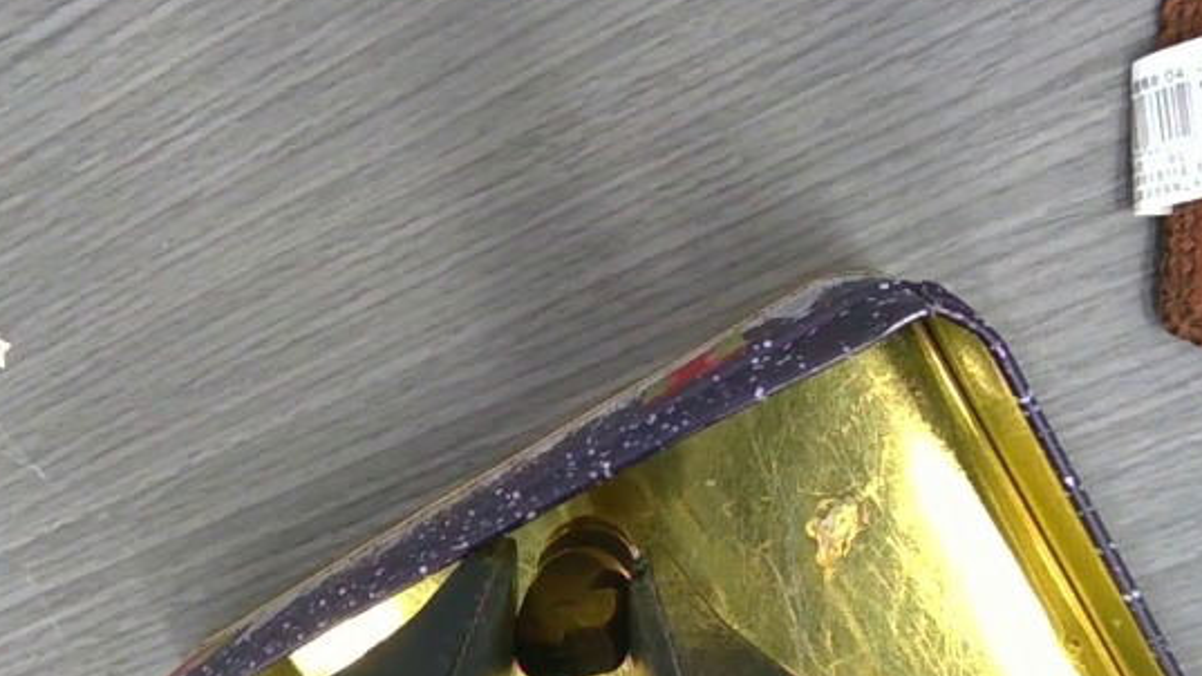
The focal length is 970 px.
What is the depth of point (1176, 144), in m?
0.151
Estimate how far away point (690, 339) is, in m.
0.177
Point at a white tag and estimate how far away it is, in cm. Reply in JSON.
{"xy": [1196, 119], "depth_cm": 14.9}
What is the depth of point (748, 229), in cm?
17.1
